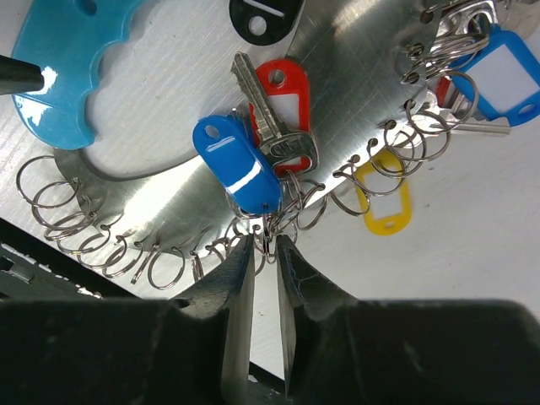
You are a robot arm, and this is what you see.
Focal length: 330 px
The segment joining the surface at (167, 232) and the surface at (332, 126) has a length of 3.8 inches.
Weighing the surface at (456, 152) against the surface at (23, 238) for camera distance, the nearer is the surface at (456, 152).
The camera is separated from the surface at (167, 232) by 6.6 inches.
Along the camera's viewing axis, the surface at (332, 126) is 5.1 inches out.
Seen from the camera, the surface at (195, 305) lies at a depth of 2.8 inches.
Measured from the camera, the surface at (308, 279) is 3.6 inches away.
The z-distance from the camera to the surface at (499, 235) is 6.8 inches.
